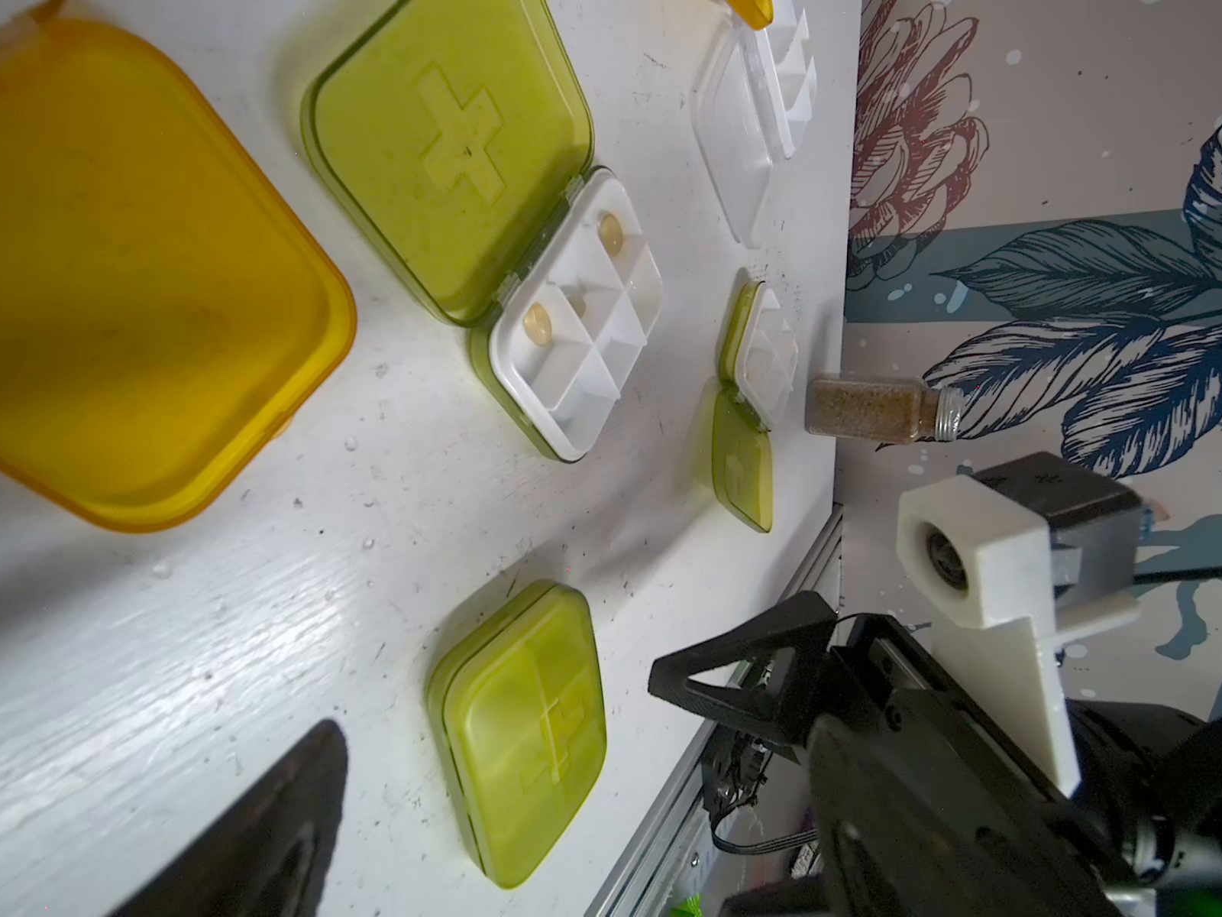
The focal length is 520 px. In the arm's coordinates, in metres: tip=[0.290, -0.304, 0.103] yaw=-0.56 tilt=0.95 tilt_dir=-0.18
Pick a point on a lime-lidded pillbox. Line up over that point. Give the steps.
Lime-lidded pillbox: pixel (512, 698)
Where the gripper would land: (334, 604)
Error right in the picture ≈ 0.052 m
Error up in the picture ≈ -0.048 m
Picture right, in the arm's axes = (cos(yaw), sin(yaw)) = (cos(-0.56), sin(-0.56)) = (0.847, -0.531)
Picture up, in the arm's axes = (-sin(yaw), cos(yaw)) = (0.531, 0.847)
Move = error right * picture right + error up * picture up = 0.052 * (0.847, -0.531) + (-0.048) * (0.531, 0.847) = (0.019, -0.068) m
New position = tip + move = (0.290, -0.304) + (0.019, -0.068) = (0.309, -0.372) m
Distance to move = sqrt(0.019^2 + (-0.068)^2) = 0.071 m
Lined up to begin with (within 0.02 m)? 0.071 >= 0.02, so no
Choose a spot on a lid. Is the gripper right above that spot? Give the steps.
Lid: pixel (100, 307)
Where the gripper would land: (334, 604)
Error right in the picture ≈ -0.042 m
Error up in the picture ≈ 0.075 m
Picture right, in the arm's axes = (cos(yaw), sin(yaw)) = (cos(-0.56), sin(-0.56)) = (0.847, -0.531)
Picture up, in the arm's axes = (-sin(yaw), cos(yaw)) = (0.531, 0.847)
Move = error right * picture right + error up * picture up = -0.042 * (0.847, -0.531) + 0.075 * (0.531, 0.847) = (0.004, 0.086) m
New position = tip + move = (0.290, -0.304) + (0.004, 0.086) = (0.294, -0.218) m
Distance to move = sqrt(0.004^2 + 0.086^2) = 0.086 m
Lined up (within 0.02 m)? 0.086 >= 0.02, so no
